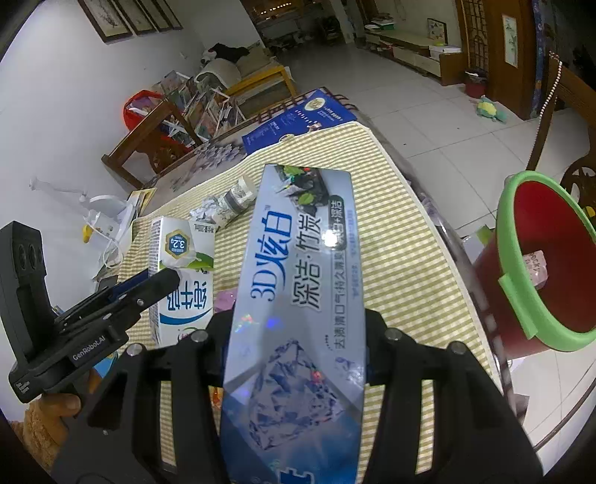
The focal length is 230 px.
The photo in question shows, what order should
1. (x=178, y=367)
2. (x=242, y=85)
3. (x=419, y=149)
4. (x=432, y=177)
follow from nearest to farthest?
(x=178, y=367)
(x=432, y=177)
(x=419, y=149)
(x=242, y=85)

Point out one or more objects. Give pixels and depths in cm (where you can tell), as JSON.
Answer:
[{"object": "red bin", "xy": [540, 268]}, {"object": "toothpaste box", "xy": [298, 283], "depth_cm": 8.4}]

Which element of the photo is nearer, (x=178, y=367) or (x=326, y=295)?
(x=178, y=367)

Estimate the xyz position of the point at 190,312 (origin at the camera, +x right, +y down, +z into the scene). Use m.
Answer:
(-0.086, 0.064, 0.163)

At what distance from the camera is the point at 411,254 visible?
0.844 ft

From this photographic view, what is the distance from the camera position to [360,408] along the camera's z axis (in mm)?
58

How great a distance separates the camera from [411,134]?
1403 mm

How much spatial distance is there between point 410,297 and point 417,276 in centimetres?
2.7

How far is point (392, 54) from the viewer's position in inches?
84.44

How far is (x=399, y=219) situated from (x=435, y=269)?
0.086 m

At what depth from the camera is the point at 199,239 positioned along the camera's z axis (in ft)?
0.584

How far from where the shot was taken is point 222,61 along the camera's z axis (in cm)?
215.6

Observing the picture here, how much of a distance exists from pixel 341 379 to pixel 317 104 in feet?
1.955

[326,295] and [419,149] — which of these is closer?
[326,295]

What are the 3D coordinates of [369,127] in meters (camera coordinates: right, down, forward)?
(0.150, -0.218, 0.421)

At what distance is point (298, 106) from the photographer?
1.821 ft

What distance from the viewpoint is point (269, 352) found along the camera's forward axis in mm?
69
